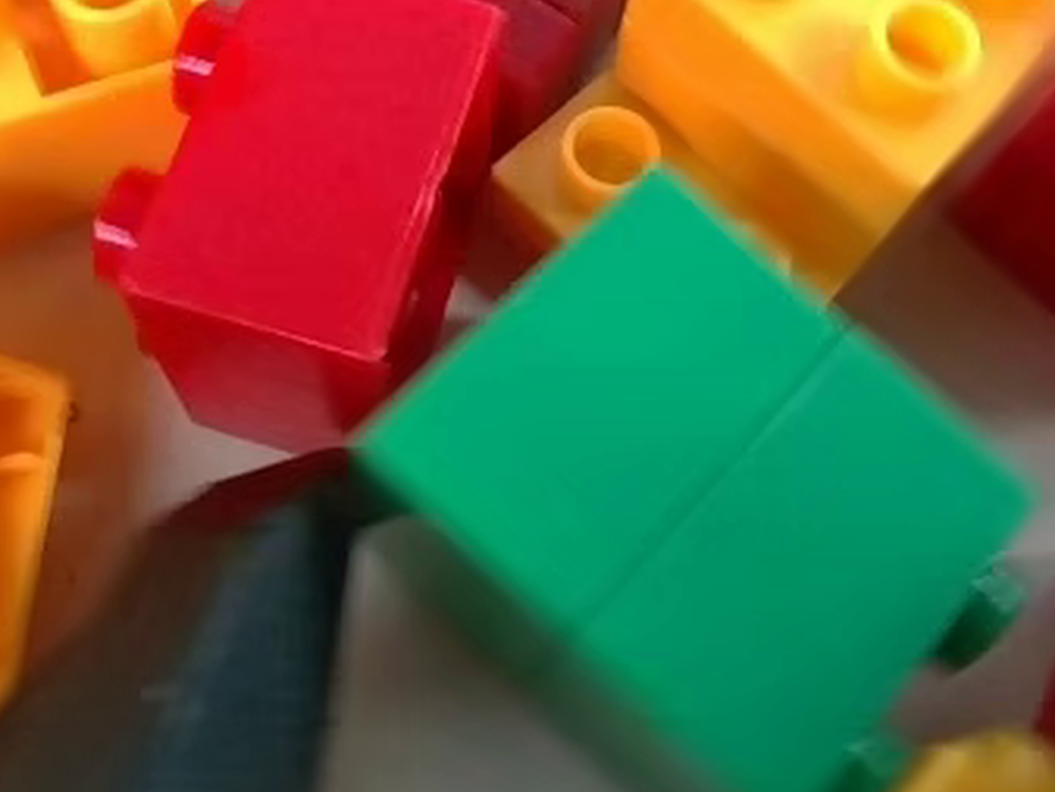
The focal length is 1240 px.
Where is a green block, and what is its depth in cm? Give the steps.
Position in the image: (568, 430)
Edges: (491, 317), (683, 509)
Span in the image = √((683 − 491)² + (509 − 317)²) = 272 px
True span ≈ 1.9 cm
Depth = focal length × true span ÷ span in the image = 1240 × 1.9 ÷ 272 = 8.7 cm
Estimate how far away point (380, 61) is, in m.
0.097
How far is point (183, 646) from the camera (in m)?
0.067
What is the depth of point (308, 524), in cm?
8.1
